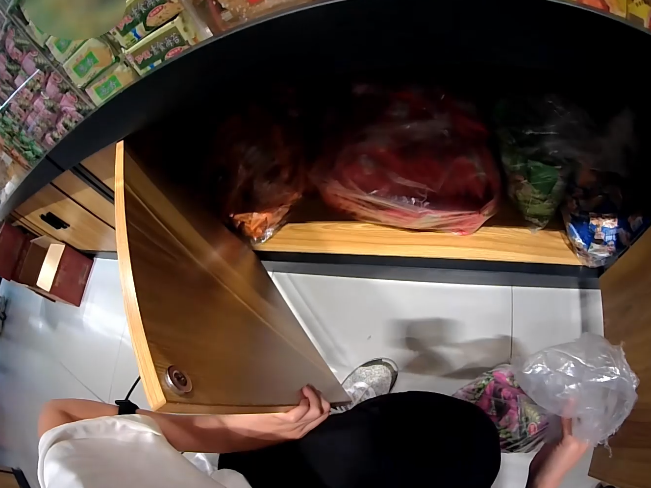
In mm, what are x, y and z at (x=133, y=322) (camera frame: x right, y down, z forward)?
(-123, 48, 160)

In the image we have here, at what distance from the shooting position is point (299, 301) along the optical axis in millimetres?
768

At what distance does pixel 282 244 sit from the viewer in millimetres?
700

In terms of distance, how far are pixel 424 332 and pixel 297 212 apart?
42.2 centimetres

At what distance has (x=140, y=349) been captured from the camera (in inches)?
5.84

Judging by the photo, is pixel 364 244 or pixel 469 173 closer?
pixel 469 173

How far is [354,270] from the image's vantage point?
651 millimetres

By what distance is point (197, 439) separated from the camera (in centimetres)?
25.7

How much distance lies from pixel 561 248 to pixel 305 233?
1.892 ft

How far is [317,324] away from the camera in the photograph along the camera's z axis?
0.713 meters

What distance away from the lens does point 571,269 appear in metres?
0.463

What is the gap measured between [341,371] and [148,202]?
0.530m

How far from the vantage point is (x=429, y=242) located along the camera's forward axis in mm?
584

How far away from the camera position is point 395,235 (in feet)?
2.033

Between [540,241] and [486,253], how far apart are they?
130 millimetres

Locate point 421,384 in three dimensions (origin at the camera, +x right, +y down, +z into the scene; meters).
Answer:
(0.197, 0.285, 0.545)

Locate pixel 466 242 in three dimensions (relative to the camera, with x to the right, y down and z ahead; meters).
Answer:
(0.282, -0.005, 0.559)

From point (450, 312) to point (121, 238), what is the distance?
636mm

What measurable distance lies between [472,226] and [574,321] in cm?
35.0
